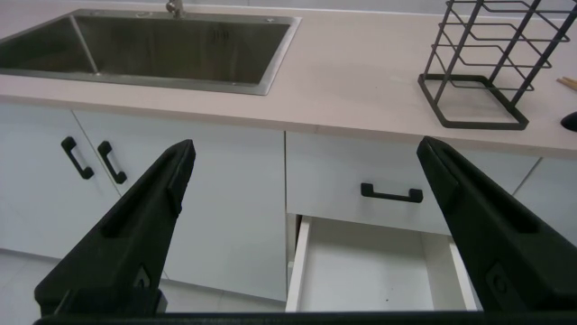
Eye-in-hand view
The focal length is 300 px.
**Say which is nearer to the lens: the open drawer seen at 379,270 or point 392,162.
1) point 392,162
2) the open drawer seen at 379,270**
1

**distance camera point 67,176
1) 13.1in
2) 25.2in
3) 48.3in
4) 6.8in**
2

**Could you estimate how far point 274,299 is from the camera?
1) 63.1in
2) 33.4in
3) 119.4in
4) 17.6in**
2

